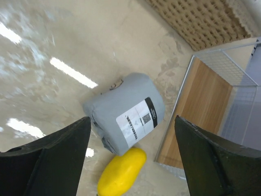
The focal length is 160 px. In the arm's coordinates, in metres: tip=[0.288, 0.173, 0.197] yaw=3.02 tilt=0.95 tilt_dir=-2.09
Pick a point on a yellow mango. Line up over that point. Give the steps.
Yellow mango: pixel (122, 175)
Where the gripper would land: (101, 110)
Error right in the image ≈ 0.054 m
Error up in the image ≈ -0.129 m
Image right, in the arm's axes = (cos(yaw), sin(yaw)) = (cos(3.02), sin(3.02)) = (-0.993, 0.121)
Image up, in the arm's axes = (-sin(yaw), cos(yaw)) = (-0.121, -0.993)
Move = error right × image right + error up × image up = 0.054 × (-0.993, 0.121) + (-0.129) × (-0.121, -0.993) = (-0.038, 0.135) m
New position = tip + move = (0.288, 0.173) + (-0.038, 0.135) = (0.250, 0.308) m
Distance to move = √((-0.038)² + 0.135²) = 0.140 m
Lined up already (within 0.02 m)? 0.140 ≥ 0.02, so no
